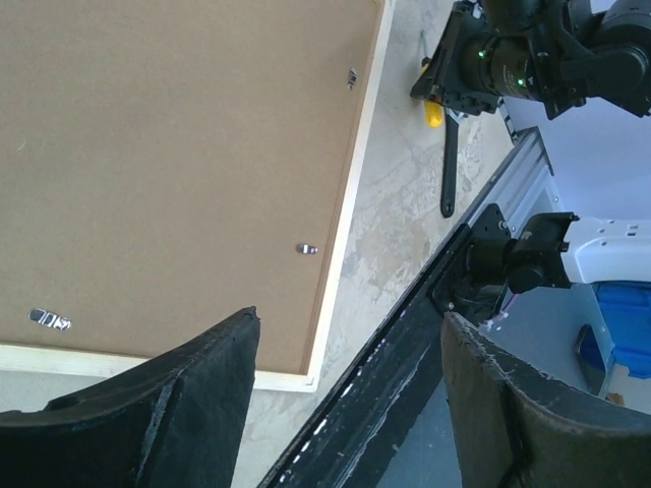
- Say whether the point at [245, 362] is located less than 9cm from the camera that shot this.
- no
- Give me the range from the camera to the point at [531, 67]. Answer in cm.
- 33.5cm
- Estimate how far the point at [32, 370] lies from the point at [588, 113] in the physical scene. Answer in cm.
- 74.8cm
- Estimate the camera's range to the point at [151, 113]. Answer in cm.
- 33.8cm
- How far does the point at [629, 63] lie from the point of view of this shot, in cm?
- 28.0cm
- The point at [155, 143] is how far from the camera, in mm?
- 340mm
